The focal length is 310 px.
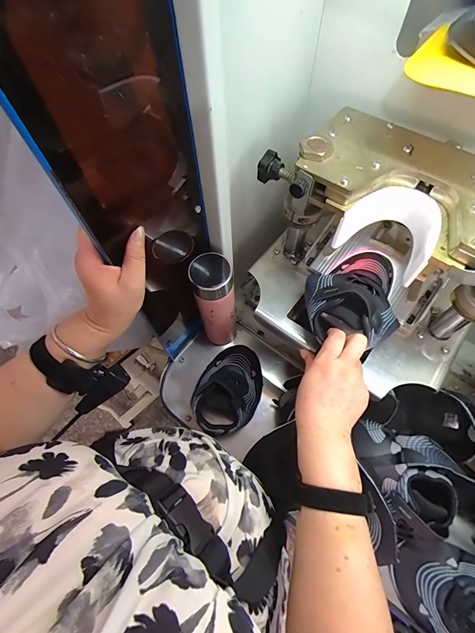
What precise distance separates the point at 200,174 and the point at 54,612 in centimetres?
37.4

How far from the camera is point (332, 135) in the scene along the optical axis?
370 mm

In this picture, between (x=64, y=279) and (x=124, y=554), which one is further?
(x=64, y=279)

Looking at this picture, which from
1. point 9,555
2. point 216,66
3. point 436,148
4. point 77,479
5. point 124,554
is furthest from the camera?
point 436,148

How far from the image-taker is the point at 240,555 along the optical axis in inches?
11.45

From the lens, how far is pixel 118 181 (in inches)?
20.55

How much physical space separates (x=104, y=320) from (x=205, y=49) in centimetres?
26.4

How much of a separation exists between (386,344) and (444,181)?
0.211m

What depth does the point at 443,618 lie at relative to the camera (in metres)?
0.412

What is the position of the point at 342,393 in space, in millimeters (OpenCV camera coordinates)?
(122, 90, 358)

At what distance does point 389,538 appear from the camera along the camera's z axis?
37.9 centimetres

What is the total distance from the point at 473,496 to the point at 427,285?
339 mm

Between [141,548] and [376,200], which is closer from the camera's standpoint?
[141,548]

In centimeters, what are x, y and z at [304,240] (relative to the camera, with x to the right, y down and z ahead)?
(10.8, -12.4, 50.0)

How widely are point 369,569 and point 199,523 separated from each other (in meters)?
0.156

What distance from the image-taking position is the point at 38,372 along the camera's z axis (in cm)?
34.7

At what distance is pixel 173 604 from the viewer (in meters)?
0.188

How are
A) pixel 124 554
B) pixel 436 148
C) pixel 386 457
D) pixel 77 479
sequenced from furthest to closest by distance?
1. pixel 386 457
2. pixel 436 148
3. pixel 77 479
4. pixel 124 554

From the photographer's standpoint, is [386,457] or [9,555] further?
[386,457]

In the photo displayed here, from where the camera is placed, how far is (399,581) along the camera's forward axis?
1.465 ft

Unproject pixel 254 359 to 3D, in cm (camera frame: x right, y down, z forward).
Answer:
(3.2, 8.4, 60.0)

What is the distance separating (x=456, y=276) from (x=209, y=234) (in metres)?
0.301

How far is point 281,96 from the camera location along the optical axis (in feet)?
1.350
